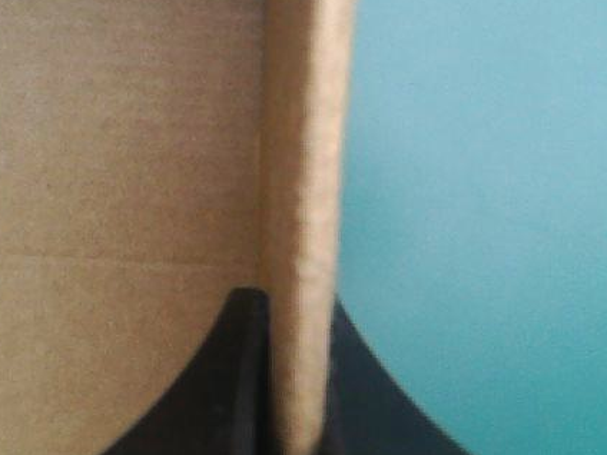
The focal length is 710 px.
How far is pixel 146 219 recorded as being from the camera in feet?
0.534

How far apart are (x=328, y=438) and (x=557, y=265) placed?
153 mm

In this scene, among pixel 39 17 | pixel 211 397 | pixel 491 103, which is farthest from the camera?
pixel 491 103

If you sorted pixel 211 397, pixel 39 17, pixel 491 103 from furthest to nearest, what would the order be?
pixel 491 103 > pixel 39 17 > pixel 211 397

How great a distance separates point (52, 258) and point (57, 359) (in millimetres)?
25

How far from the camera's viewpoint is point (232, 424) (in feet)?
0.264

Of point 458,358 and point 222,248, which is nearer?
point 222,248

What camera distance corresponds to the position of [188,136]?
0.520 ft

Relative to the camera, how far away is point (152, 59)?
15.4cm

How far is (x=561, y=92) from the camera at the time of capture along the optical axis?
0.205m

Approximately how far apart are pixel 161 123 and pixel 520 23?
10.8cm

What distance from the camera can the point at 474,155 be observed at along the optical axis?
205 millimetres

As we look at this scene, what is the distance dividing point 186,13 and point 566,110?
0.381 feet

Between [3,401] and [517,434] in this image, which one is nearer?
[3,401]

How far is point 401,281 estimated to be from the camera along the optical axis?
0.209 meters

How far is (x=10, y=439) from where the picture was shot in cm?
17.4

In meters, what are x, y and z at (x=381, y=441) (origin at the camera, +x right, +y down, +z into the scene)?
(0.008, 0.022, 0.079)

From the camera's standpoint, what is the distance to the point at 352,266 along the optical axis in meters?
0.206

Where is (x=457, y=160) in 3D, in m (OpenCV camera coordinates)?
(0.044, -0.019, 0.205)

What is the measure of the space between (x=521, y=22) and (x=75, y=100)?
0.125 m

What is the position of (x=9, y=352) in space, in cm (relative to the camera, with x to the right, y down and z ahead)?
(-6.9, 2.9, 16.9)

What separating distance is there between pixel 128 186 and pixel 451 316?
10.5cm

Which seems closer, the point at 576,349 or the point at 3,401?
the point at 3,401
